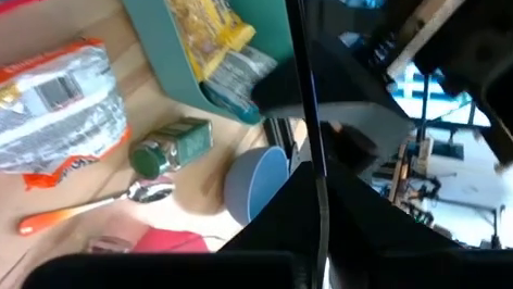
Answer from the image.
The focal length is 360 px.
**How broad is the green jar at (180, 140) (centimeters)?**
5.3 cm

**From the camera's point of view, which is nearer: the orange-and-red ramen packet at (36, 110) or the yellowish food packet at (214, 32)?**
the orange-and-red ramen packet

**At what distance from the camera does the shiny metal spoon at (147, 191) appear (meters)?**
0.414 m

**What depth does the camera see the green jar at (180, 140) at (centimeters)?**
42.2 cm

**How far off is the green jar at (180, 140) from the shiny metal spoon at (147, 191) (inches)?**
2.8 in

